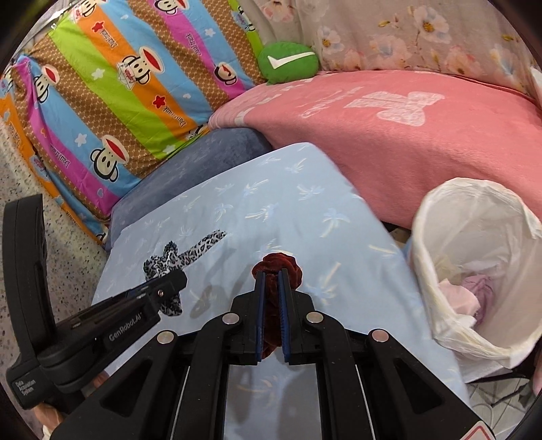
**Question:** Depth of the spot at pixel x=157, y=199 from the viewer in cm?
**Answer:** 64.7

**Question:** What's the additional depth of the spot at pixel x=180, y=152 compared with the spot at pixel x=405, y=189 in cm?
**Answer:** 61.3

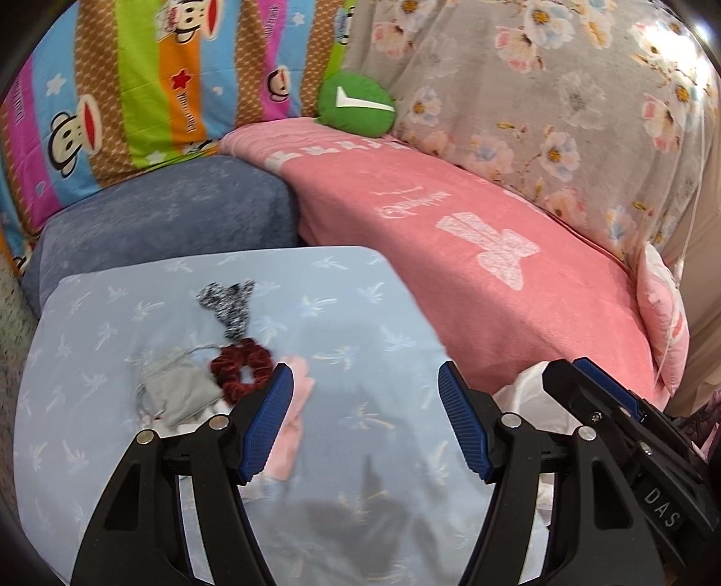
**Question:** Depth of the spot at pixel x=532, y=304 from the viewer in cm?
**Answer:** 43.2

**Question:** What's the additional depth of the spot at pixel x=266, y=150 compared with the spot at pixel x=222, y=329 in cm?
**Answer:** 39.9

